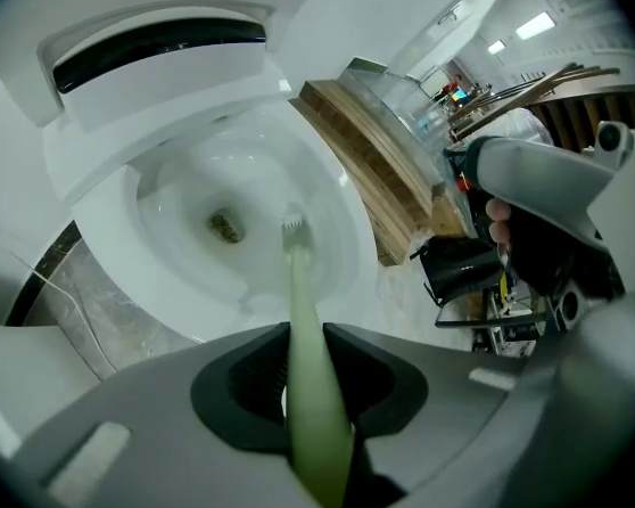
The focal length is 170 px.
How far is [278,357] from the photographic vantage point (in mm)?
87

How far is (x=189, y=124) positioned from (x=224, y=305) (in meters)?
0.244

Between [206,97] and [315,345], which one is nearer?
[315,345]

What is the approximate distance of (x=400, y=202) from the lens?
914 mm

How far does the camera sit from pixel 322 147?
281 millimetres

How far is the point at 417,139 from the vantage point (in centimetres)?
87.4

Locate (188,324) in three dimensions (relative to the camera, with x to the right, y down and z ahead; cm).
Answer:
(-13.2, 7.5, 14.5)

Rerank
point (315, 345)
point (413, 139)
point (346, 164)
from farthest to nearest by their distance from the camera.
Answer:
point (413, 139), point (346, 164), point (315, 345)

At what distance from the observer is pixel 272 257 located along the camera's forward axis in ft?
1.193

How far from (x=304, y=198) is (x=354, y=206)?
111 mm

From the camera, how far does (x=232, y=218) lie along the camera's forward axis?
0.412 meters

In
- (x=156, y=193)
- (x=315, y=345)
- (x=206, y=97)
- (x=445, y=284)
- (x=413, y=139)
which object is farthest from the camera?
(x=445, y=284)

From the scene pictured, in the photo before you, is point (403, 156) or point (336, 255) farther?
point (403, 156)

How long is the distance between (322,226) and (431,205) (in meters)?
0.946

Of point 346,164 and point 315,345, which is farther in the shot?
point 346,164

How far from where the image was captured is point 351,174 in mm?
763

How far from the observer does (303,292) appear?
129mm

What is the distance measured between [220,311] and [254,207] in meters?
0.281

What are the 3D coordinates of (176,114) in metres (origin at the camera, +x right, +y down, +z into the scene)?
(-0.175, -0.175, 0.136)

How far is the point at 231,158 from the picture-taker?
312 millimetres

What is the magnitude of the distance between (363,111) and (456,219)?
878 mm

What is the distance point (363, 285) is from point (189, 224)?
0.351 meters

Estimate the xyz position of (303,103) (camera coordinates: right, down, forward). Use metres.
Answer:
(-0.063, -0.793, 0.714)
